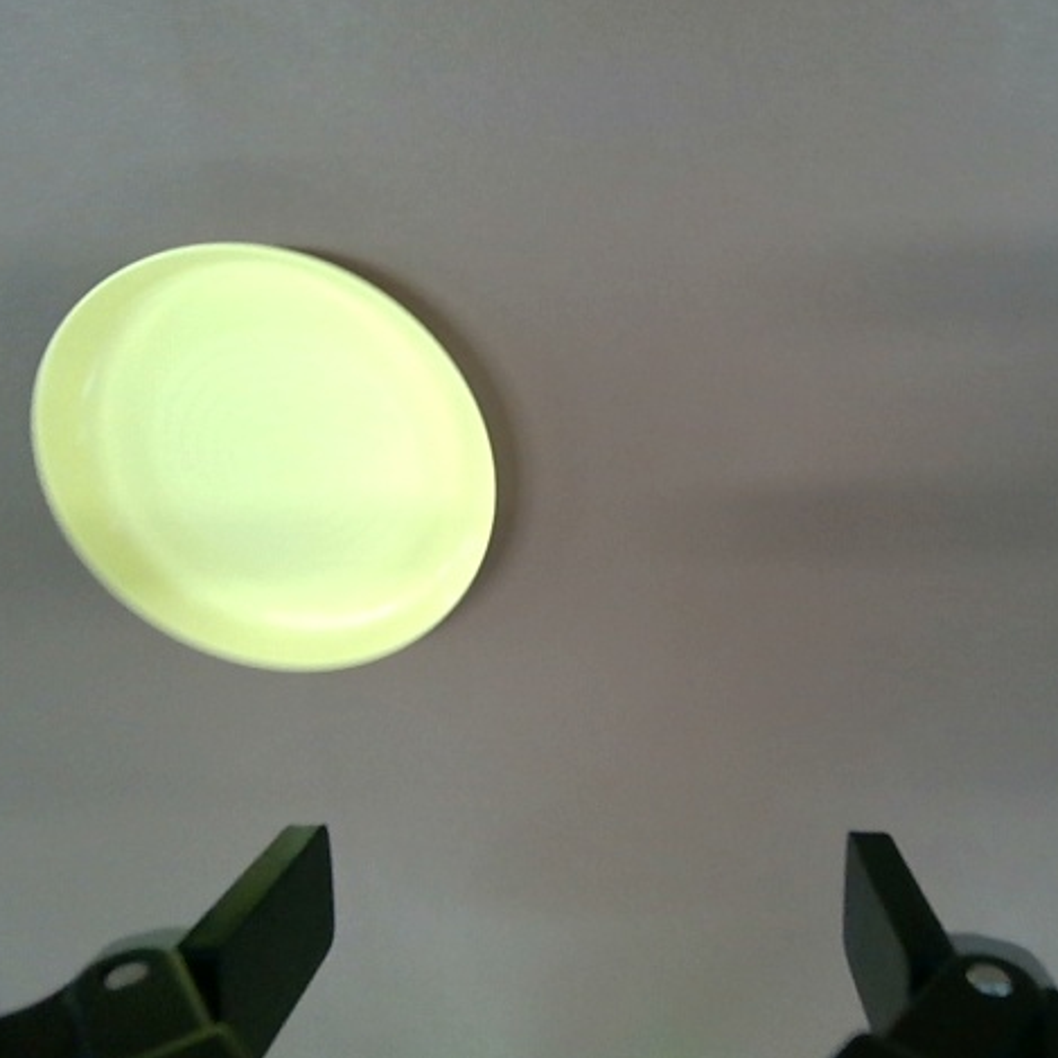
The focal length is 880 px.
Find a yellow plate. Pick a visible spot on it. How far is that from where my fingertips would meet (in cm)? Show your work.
Where the fingertips would meet: at (597, 853), depth ≈ 16.4 cm
Yellow plate: at (260, 447), depth ≈ 37.1 cm
Ahead = object depth − fingertip depth = 37.1 − 16.4 = 20.7 cm
Right of the fingertips ≈ -15.8 cm
Down from the fingertips ≈ -9.7 cm
Total distance = √(ahead² + right² + down²) = √(20.7² + (-15.8)² + (-9.7)²) = 27.8 cm
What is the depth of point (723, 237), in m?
0.34
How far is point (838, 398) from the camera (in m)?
0.37
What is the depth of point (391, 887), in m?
0.48
